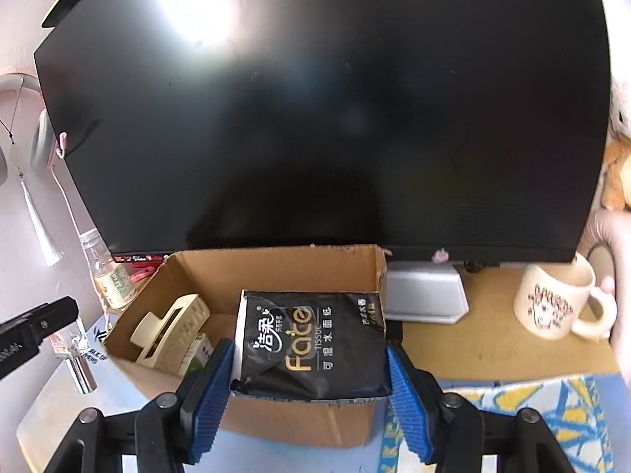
> To spot the bottle at <114, 284> near the beginning of an edge-to-edge sweep of the photo, should the sweep begin at the left or right edge?
left
> If the image were rotated 90 degrees counterclockwise, would the white mug be above or below the bottle at <114, 284>?
above
> Would the test x > width / 2 evaluate to true for the white mug?
yes
> Which statement about distance from the camera is false: the bottle at <114, 284> is nearer or the black tissue pack is nearer?
the bottle is nearer
